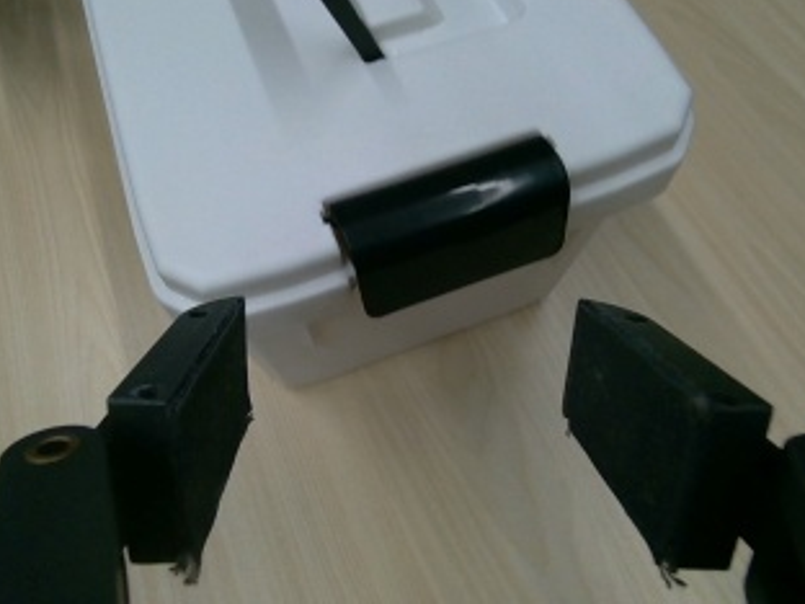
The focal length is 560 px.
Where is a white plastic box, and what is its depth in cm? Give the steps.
Position in the image: (267, 127)
Edges: (125, 184), (664, 184)
Span in the image = 664 − 125 = 539 px
Actual span ≈ 17.0 cm
Distance from the camera = focal length × actual span ÷ span in the image = 560 × 17.0 ÷ 539 = 17.7 cm
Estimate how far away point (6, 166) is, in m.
0.360
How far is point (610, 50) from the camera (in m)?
0.179
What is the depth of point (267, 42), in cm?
18.8
